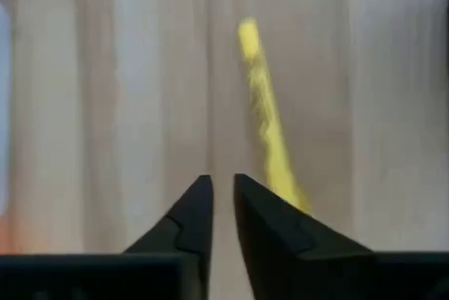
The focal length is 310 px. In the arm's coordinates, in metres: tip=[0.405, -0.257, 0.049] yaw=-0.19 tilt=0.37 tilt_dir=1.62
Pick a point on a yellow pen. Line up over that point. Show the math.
Yellow pen: at (265, 117)
Where the gripper would land: (220, 166)
Error right in the image ≈ 0.024 m
Error up in the image ≈ 0.026 m
Image right, in the arm's axes = (cos(yaw), sin(yaw)) = (cos(-0.19), sin(-0.19)) = (0.982, -0.189)
Image up, in the arm's axes = (-sin(yaw), cos(yaw)) = (0.189, 0.982)
Move = error right · image right + error up · image up = 0.024 · (0.982, -0.189) + 0.026 · (0.189, 0.982) = (0.028, 0.021) m
New position = tip + move = (0.405, -0.257) + (0.028, 0.021) = (0.433, -0.236) m
Distance to move = √(0.028² + 0.021²) = 0.035 m
Lined up before moving (within 0.02 m)? 0.035 ≥ 0.02, so no
